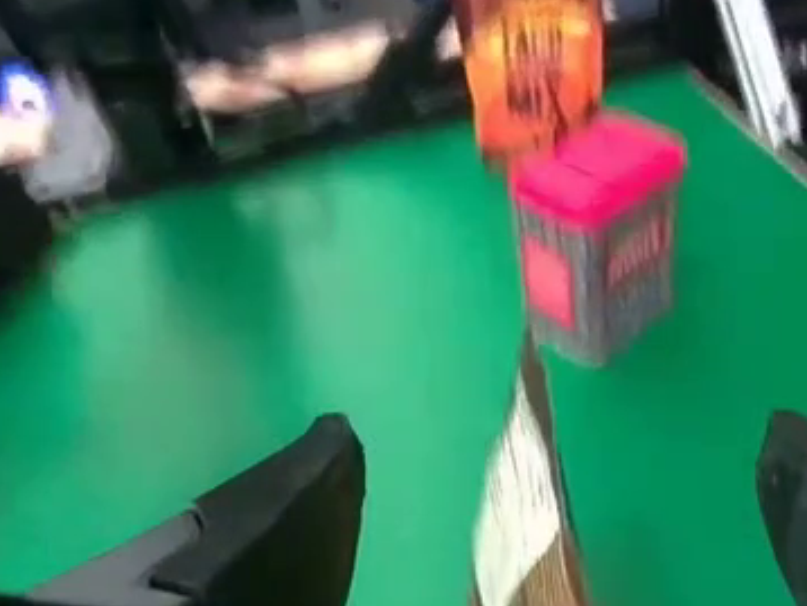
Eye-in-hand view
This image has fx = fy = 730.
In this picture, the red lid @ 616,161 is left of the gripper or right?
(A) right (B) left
A
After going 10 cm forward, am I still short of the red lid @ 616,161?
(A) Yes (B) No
A
